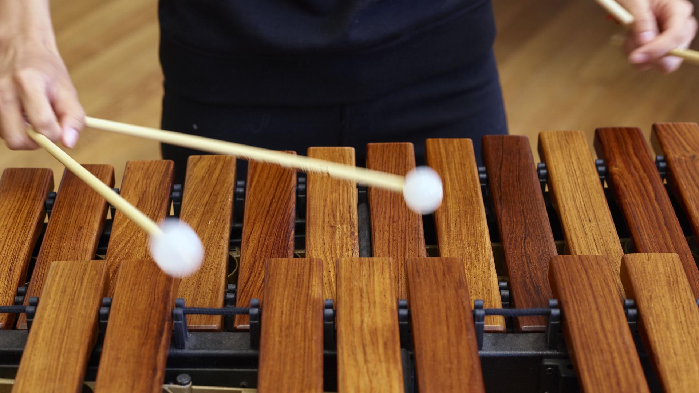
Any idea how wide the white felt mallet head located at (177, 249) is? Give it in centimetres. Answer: ~3.9 centimetres
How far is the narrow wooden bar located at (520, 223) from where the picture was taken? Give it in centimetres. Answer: ~100.6 centimetres
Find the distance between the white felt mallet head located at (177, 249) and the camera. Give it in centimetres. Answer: ~90.7 centimetres
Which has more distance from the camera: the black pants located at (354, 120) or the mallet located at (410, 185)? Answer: the black pants
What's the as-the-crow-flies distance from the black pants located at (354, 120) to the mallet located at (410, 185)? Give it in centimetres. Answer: ~28.3 centimetres
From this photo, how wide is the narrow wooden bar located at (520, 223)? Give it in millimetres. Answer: ~42 millimetres
